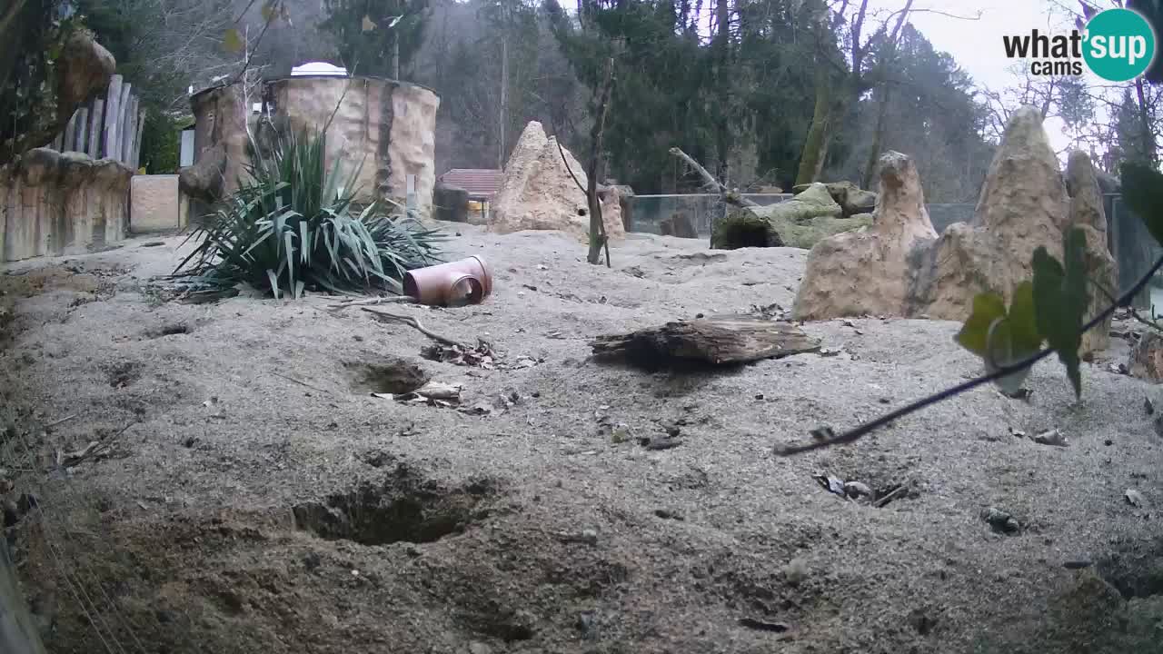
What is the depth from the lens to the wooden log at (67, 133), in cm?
800.8
